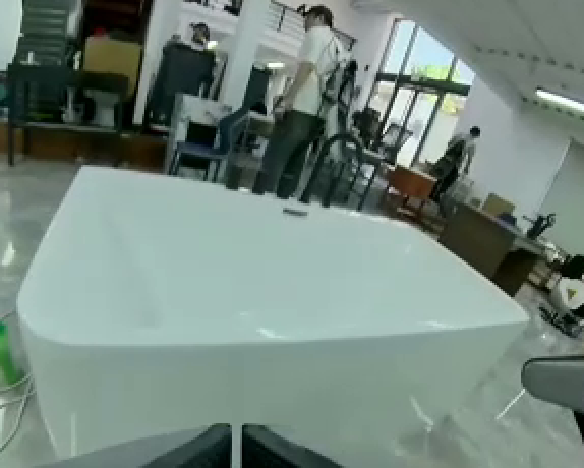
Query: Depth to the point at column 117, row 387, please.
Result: 12.8 in
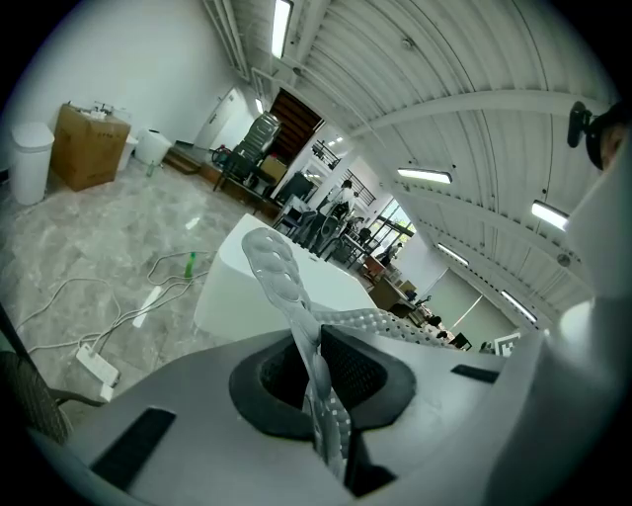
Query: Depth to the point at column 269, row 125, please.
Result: 99.4 in
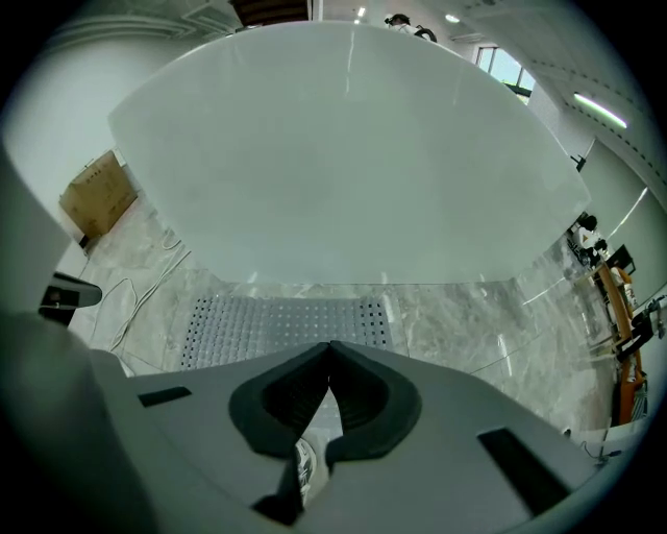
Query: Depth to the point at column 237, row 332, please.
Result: 15.7 in
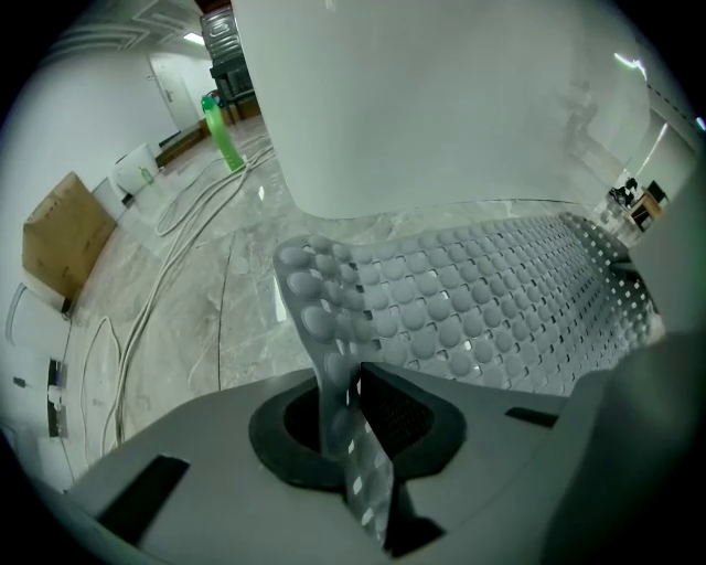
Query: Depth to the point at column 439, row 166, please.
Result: 6.7 in
